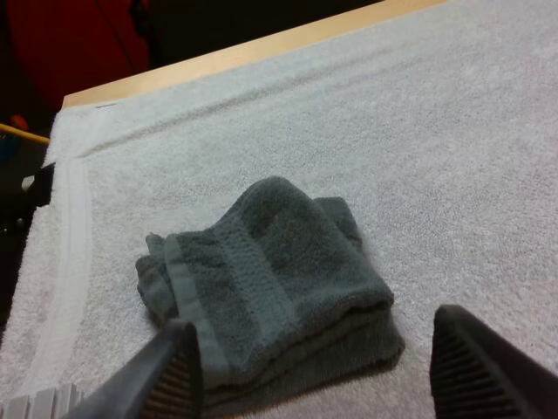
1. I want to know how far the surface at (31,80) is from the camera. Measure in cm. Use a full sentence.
The camera is separated from the surface at (31,80) by 106.8 centimetres.
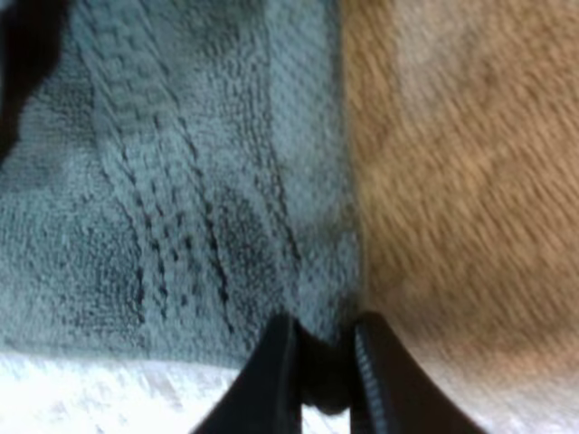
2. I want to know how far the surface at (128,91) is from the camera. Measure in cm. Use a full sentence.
The camera is separated from the surface at (128,91) by 12.9 centimetres.
